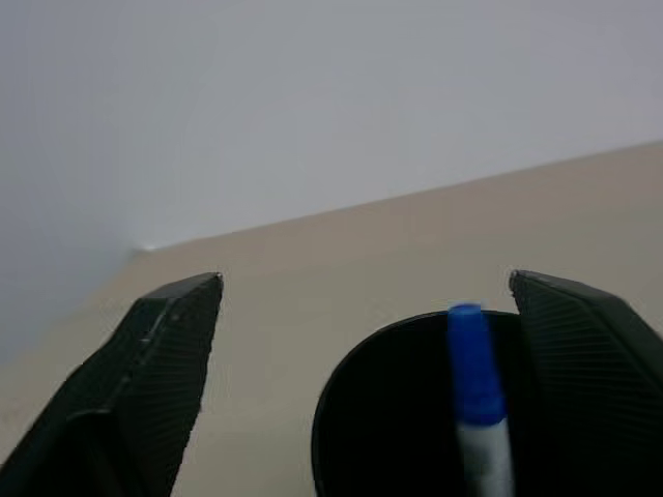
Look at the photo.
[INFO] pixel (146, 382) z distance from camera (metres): 0.061
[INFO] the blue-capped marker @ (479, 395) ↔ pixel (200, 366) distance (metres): 0.082
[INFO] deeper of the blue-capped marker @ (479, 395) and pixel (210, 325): blue-capped marker @ (479, 395)
